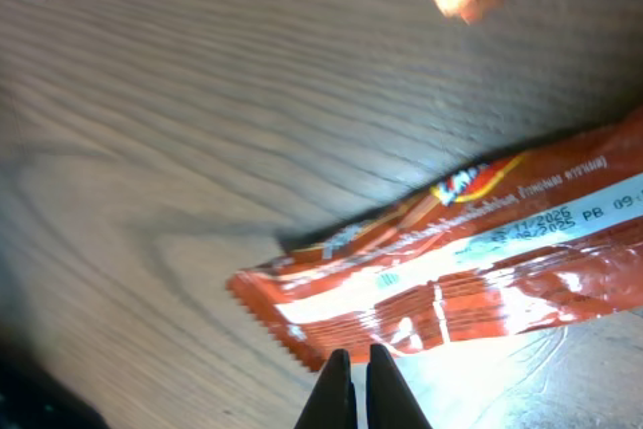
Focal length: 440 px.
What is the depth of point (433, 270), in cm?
13.6
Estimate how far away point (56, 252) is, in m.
0.257
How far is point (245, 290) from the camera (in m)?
0.185
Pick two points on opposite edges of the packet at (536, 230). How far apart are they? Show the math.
True span ≈ 5.2 cm
Endpoints: (505, 158), (577, 321)
Span in the image = √((577 − 505)² + (321 − 158)²) = 178 px
